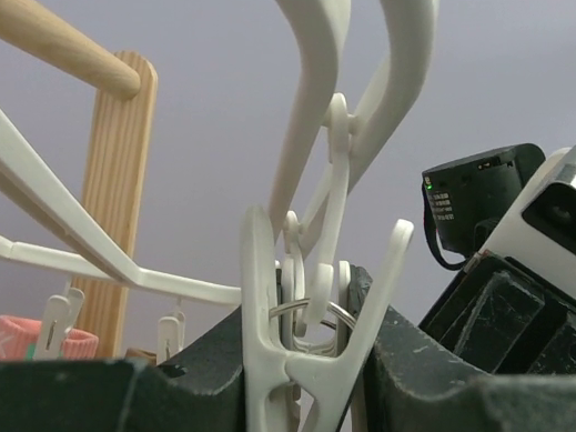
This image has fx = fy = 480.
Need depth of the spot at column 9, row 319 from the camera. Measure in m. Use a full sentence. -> The spot at column 9, row 319 has a depth from the camera of 0.357 m.
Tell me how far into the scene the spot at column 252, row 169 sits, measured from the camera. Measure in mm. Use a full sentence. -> From the viewpoint of this photo, the spot at column 252, row 169 is 600 mm away.
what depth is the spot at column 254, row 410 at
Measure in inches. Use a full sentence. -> From the lens, the spot at column 254, row 410 is about 2.9 in away.
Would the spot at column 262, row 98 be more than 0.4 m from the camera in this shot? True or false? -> True
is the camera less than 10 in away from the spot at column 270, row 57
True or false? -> False
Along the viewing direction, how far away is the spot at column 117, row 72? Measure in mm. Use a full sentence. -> The camera sees the spot at column 117, row 72 at a depth of 373 mm.
